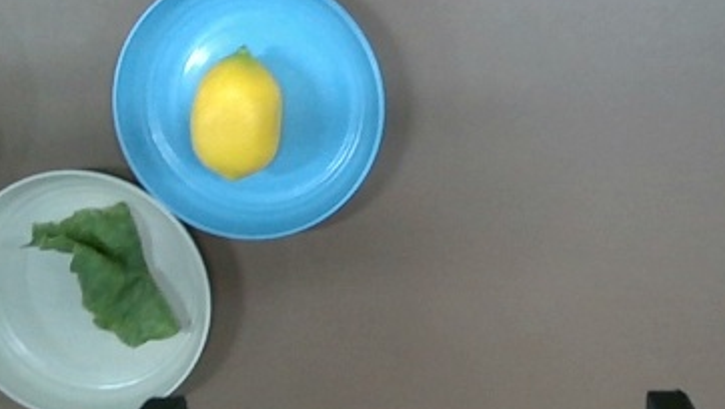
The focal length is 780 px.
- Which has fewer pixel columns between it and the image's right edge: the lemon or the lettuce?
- the lemon
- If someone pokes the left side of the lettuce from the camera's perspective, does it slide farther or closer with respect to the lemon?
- closer
